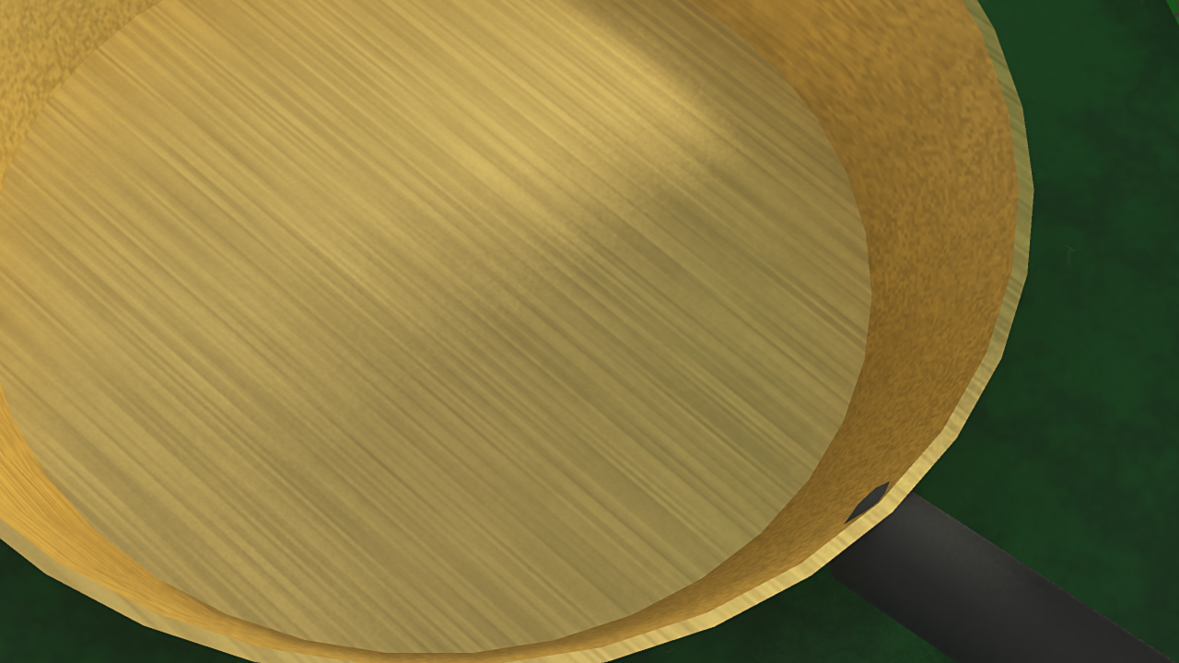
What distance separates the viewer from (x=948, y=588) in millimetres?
528

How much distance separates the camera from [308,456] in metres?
0.586

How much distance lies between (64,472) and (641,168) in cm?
14.1

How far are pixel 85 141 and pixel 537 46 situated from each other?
10.2 cm

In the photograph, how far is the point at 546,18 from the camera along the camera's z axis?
0.653 metres

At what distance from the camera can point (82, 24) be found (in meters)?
0.638

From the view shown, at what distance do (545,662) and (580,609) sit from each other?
0.175 ft

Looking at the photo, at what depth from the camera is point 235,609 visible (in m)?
0.566

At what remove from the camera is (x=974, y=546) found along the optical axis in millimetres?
533

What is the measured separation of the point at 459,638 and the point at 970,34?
16.5 cm

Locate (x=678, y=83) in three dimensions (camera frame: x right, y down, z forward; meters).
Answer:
(0.020, -0.055, 0.645)

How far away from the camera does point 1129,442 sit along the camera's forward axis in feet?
1.979

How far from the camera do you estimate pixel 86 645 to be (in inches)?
22.23

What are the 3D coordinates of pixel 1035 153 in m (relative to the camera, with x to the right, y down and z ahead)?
(0.098, -0.039, 0.644)

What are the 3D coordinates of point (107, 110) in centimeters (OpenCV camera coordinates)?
(-10.4, -4.8, 63.3)

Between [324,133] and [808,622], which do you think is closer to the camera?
[808,622]

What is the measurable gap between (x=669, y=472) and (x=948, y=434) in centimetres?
6.6

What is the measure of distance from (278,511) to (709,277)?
106 mm

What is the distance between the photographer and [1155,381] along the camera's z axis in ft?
2.008

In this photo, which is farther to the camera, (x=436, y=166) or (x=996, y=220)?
(x=436, y=166)
